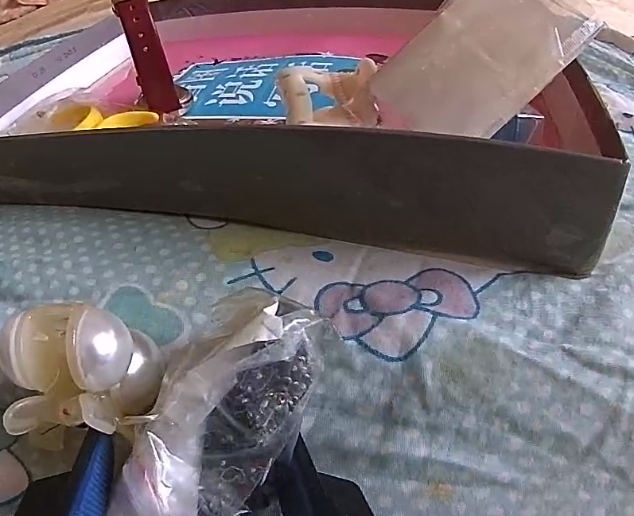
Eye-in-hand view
Which is closer to the camera if you compare pixel (485, 42) and pixel (60, 401)? pixel (60, 401)
Distance of pixel (144, 436) from camera < 4.7 inches? Return a boolean. true
Can you tell how far pixel (222, 181) is from the camera (inches)? Leave out the unit. 6.3
Let me know how far beyond pixel (57, 392) pixel (418, 389) sits along the viewing direction. [inches] Leave out the unit. 1.0
